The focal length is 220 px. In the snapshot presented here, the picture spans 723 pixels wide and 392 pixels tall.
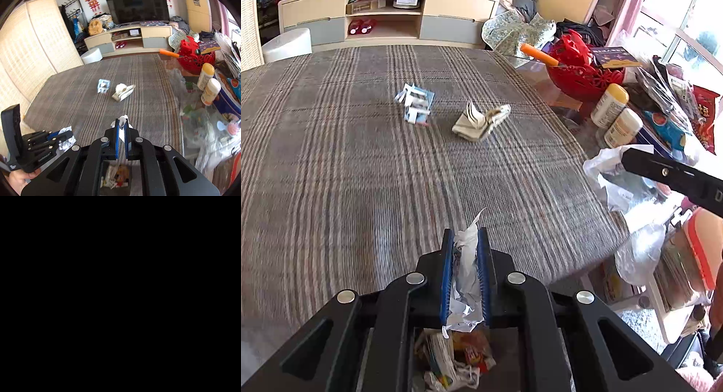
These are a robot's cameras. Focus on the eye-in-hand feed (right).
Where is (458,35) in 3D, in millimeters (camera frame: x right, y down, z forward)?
(-143, -1079, 1230)

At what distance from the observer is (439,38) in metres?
1.207

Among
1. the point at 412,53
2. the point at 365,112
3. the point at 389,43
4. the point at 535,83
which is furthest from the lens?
the point at 389,43

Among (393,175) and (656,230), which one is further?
(656,230)

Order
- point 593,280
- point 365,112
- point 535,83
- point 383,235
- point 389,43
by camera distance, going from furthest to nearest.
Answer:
point 389,43 → point 593,280 → point 535,83 → point 365,112 → point 383,235

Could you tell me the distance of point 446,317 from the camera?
0.068 m

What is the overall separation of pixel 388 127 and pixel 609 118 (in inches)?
16.54

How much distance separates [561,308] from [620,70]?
519mm

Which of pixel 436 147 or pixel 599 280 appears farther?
pixel 599 280

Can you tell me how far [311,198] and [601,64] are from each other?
579 mm

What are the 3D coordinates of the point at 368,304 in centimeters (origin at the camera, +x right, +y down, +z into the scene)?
(-4.1, 4.1, 6.8)

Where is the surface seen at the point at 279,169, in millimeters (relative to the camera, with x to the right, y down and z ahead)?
(-232, -24, 178)

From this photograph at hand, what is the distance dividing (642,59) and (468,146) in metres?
0.546

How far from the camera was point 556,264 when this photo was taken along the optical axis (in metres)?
0.221

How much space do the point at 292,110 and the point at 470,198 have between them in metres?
0.297

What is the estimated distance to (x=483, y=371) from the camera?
1.138ft

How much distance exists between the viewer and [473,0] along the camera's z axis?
102.1 cm

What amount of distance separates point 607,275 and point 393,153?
0.733 m

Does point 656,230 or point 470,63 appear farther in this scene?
point 470,63

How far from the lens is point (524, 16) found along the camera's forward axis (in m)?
1.289

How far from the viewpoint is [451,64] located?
0.400m

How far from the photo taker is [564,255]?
0.229 meters

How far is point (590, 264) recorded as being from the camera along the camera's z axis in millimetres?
240
